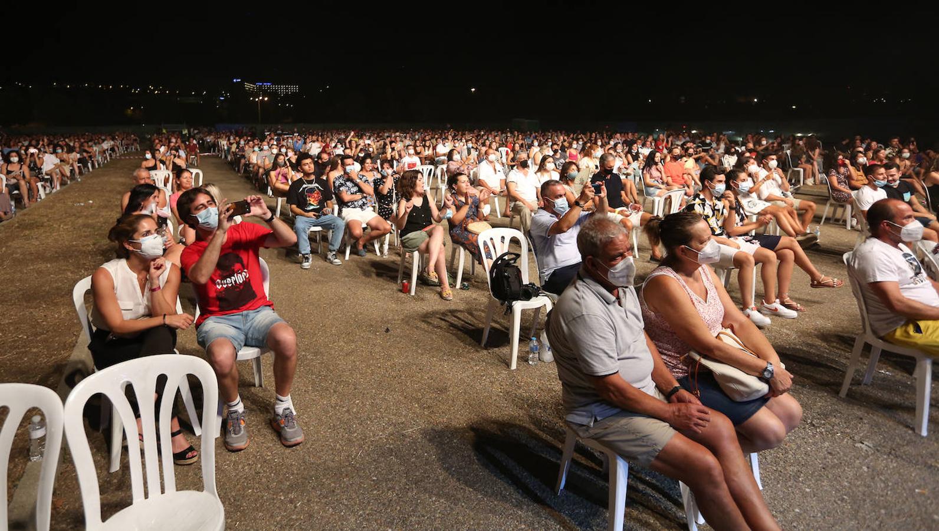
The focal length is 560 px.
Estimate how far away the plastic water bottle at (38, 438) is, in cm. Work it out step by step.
Edges: (37, 414), (37, 461)
Real size ≈ 25.9 cm
Size in the image = 461 - 414 = 47 px
Distance = focal length × real size / size in the image = 560 × 25.9 / 47 = 308.6 cm
